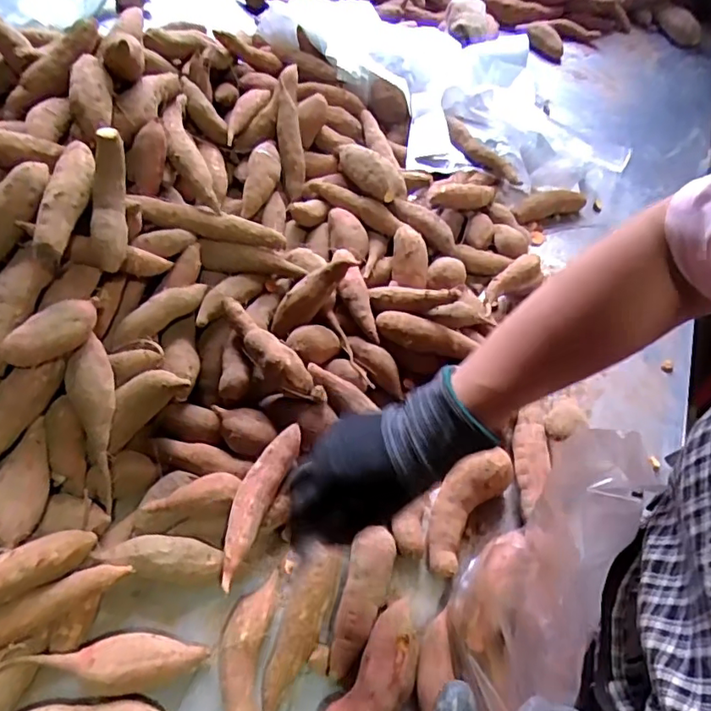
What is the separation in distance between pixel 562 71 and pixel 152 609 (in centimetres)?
101.3

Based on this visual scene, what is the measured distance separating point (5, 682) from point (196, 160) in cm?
48.0

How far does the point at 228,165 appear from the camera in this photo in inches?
28.10

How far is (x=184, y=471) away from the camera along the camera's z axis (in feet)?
1.671

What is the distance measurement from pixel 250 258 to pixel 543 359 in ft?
1.094

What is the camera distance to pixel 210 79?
2.324 feet

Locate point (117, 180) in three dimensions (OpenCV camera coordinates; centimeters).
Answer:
(-20.4, -15.0, 47.8)

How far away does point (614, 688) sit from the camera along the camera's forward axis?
36.6 centimetres

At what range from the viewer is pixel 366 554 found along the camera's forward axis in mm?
469

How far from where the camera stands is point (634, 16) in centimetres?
106.0

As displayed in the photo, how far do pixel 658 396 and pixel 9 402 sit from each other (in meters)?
0.635

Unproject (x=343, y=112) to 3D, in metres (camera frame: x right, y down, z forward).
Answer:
(-0.017, -0.328, 0.755)

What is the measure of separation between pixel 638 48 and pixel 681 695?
1.142 m

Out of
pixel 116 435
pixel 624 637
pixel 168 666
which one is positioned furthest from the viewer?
pixel 116 435

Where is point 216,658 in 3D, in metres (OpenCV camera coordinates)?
(-0.111, 0.241, 0.443)

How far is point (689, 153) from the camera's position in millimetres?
888

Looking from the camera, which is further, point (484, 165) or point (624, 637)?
point (484, 165)

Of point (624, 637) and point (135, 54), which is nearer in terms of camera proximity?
point (624, 637)

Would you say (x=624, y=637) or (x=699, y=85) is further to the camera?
(x=699, y=85)

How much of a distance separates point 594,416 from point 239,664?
0.419 m

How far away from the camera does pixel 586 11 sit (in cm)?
103.0

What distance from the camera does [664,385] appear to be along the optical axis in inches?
24.53

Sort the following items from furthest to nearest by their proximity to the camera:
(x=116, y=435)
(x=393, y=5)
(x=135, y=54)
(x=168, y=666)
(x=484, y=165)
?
(x=393, y=5), (x=484, y=165), (x=135, y=54), (x=116, y=435), (x=168, y=666)
